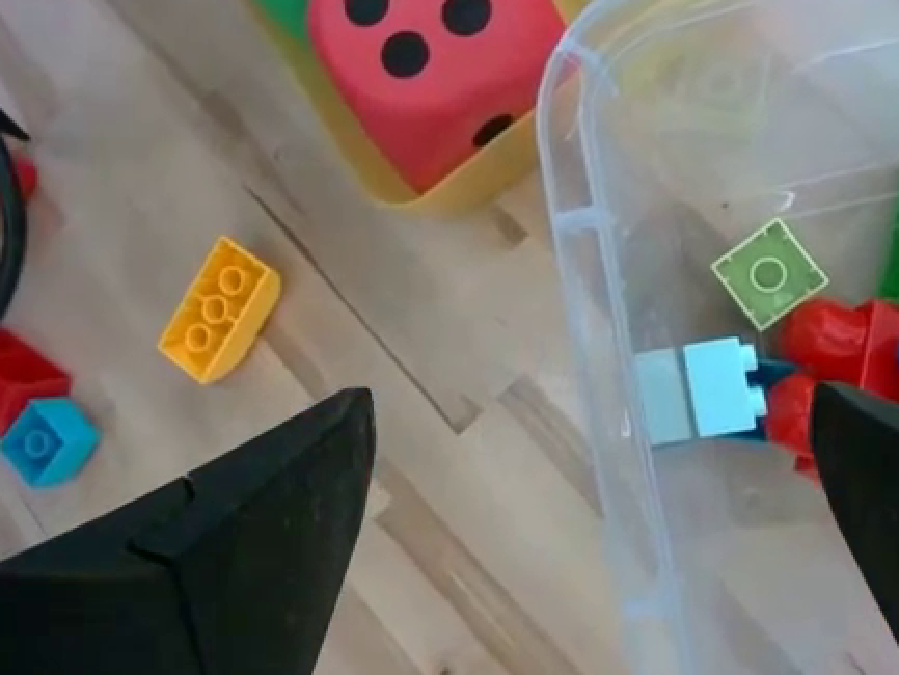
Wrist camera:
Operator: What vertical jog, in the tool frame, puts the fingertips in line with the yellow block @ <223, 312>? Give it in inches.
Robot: down: 2.3 inches
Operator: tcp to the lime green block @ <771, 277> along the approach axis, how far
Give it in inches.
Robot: 6.0 inches
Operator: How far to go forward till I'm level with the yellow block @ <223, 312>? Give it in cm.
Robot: 20.7 centimetres
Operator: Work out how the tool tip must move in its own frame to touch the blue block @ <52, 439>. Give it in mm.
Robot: left: 257 millimetres; down: 123 millimetres; forward: 195 millimetres
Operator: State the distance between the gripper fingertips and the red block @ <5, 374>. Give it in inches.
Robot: 14.1 inches
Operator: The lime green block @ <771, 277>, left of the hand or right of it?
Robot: right
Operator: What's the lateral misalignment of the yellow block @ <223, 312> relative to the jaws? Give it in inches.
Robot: left: 6.5 inches
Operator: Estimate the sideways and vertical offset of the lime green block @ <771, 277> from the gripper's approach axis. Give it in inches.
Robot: right: 3.0 inches; down: 0.9 inches
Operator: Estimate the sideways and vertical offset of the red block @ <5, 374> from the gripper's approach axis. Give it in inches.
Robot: left: 11.0 inches; down: 3.6 inches
